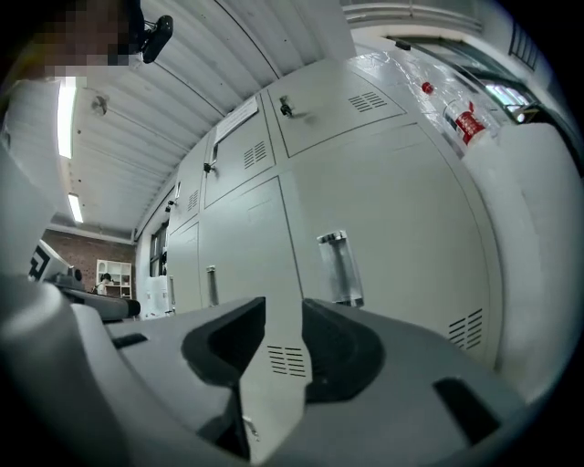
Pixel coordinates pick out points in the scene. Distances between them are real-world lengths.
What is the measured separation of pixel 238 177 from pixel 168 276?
0.492 meters

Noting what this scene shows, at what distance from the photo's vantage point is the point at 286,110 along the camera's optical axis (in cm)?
26.7

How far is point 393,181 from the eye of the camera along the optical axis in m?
0.167

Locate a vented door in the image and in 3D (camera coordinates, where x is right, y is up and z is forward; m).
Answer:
[286,360], at (0.003, -0.222, 0.191)

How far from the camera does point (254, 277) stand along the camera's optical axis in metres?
0.252

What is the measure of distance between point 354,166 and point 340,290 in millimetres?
194

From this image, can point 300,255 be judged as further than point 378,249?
Yes

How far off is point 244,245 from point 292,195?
13.9cm

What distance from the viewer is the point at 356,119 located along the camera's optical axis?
0.207 meters

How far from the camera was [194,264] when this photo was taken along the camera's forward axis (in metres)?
0.358

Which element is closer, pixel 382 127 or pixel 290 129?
pixel 382 127

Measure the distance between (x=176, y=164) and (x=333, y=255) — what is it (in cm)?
243.1

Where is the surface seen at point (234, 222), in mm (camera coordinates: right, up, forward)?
(-114, 26, 302)

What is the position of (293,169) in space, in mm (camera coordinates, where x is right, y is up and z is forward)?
(15, 125, 253)

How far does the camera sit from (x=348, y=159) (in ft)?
0.675

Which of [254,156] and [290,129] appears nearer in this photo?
[290,129]

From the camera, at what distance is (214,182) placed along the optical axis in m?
0.381

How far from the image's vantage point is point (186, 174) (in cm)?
52.9
